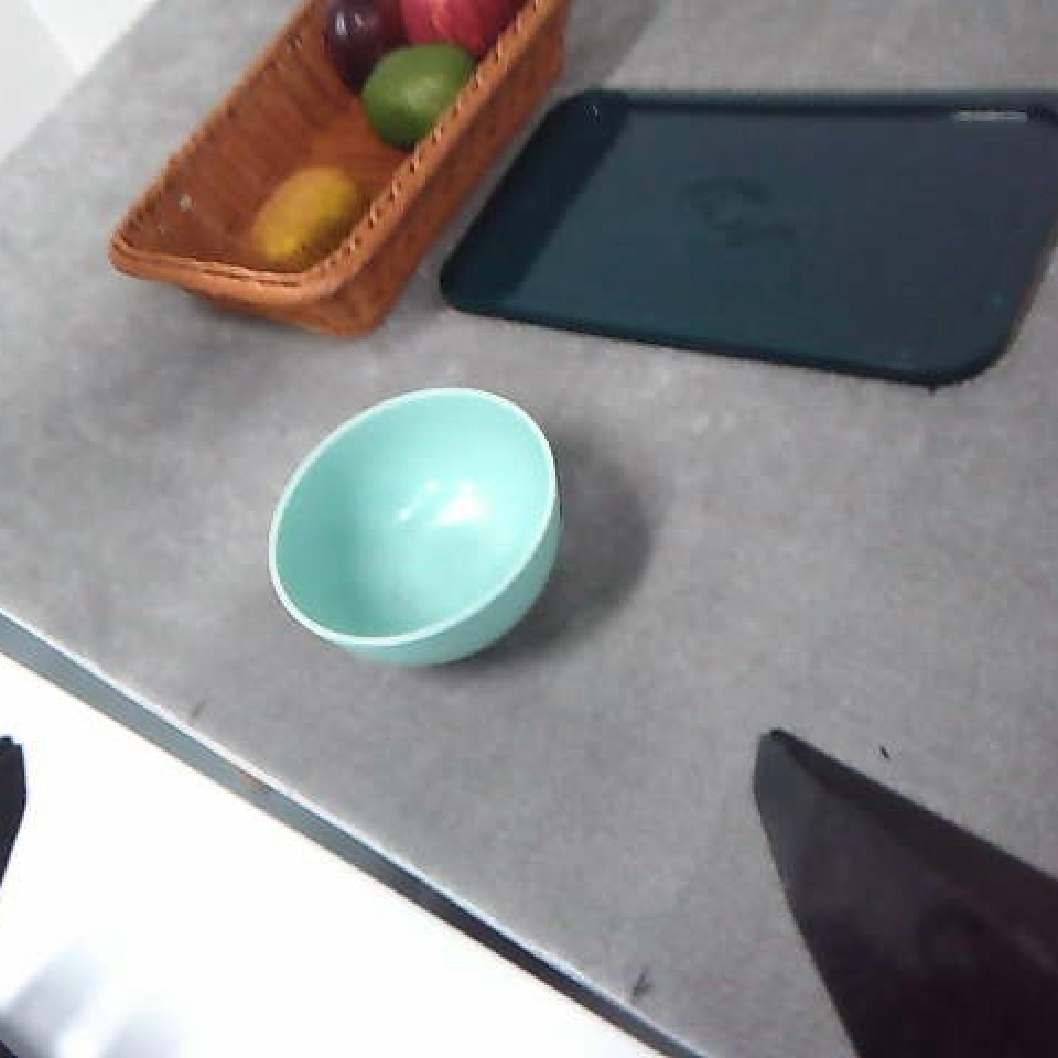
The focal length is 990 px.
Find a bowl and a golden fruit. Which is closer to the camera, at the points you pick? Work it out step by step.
Bowl: pixel (419, 521), depth ≈ 43.8 cm
Golden fruit: pixel (307, 212), depth ≈ 53.0 cm
Compare the depths: 43.8 < 53.0
Closer: bowl
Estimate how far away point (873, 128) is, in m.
0.470
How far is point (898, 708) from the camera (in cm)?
32.6
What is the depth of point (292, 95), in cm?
63.7
